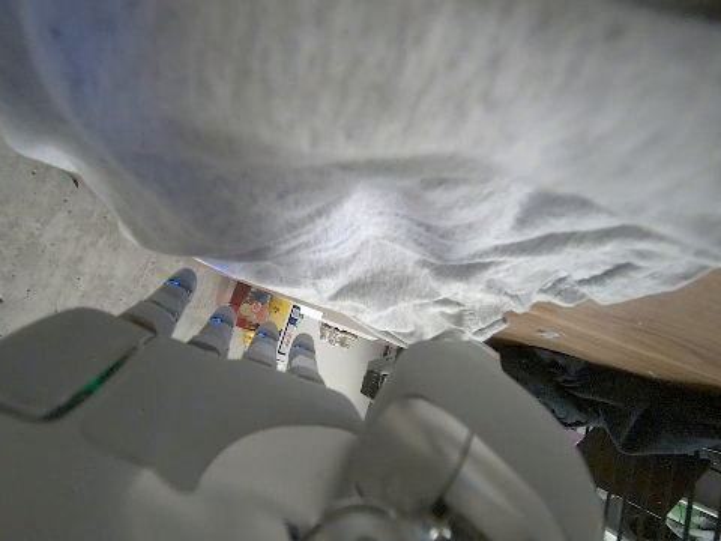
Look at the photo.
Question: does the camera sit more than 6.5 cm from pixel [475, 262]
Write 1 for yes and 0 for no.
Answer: 1

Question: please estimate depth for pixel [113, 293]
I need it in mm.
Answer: 457

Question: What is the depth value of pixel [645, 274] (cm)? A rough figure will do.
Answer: 14

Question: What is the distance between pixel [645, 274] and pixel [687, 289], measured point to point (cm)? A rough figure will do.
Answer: 4

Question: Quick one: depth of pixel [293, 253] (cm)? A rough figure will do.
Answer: 15

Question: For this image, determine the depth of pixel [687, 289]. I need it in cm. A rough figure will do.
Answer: 16

